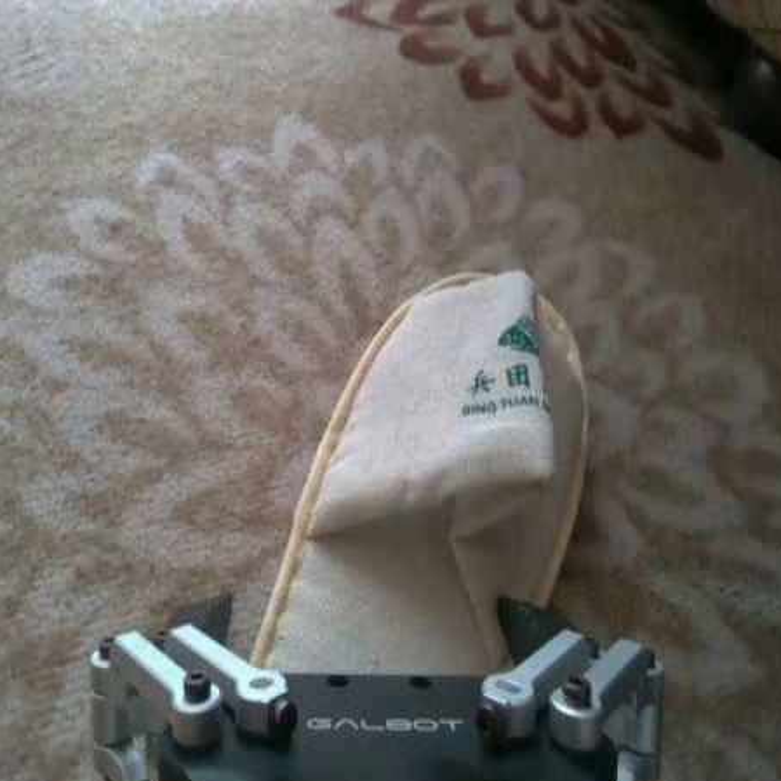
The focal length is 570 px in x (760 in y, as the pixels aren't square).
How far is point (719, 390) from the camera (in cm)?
31.1
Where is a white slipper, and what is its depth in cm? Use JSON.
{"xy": [437, 508], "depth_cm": 20.2}
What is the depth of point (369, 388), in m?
0.245
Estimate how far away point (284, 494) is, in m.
0.241
